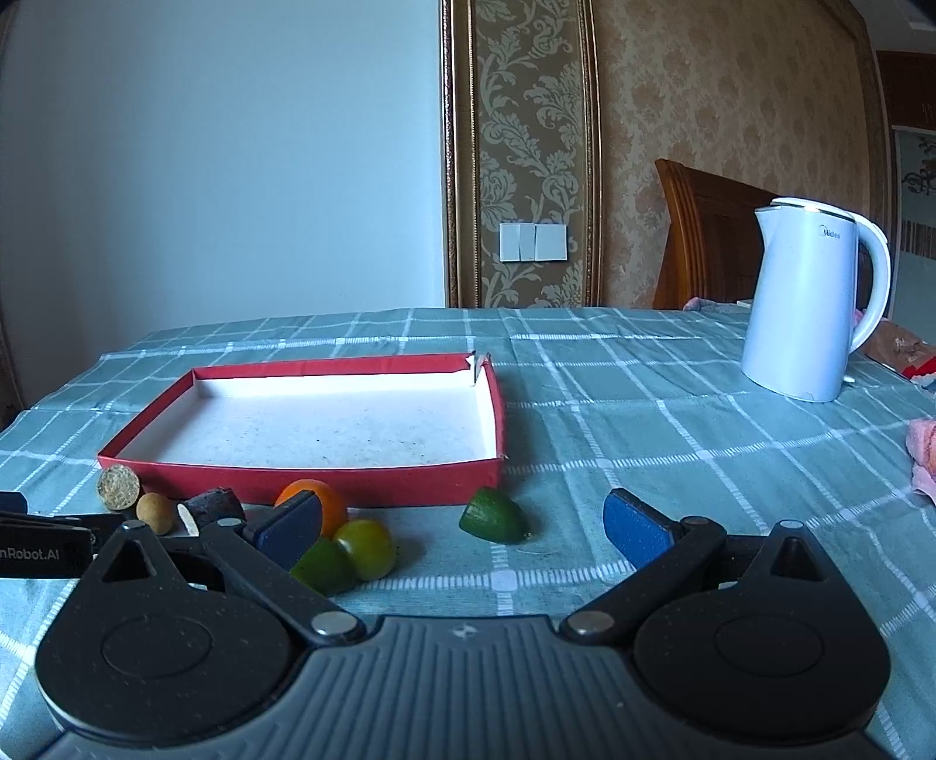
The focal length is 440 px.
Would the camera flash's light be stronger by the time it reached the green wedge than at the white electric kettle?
yes
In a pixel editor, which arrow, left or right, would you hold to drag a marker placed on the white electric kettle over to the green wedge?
left
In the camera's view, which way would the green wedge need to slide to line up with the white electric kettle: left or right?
right
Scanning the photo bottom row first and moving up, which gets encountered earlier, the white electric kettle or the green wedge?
the green wedge
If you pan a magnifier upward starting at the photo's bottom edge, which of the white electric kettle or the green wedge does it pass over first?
the green wedge
